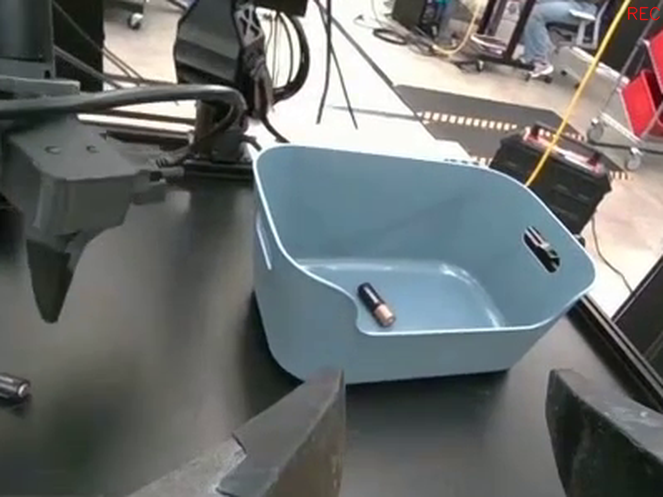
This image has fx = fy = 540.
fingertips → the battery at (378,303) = 39.0 cm
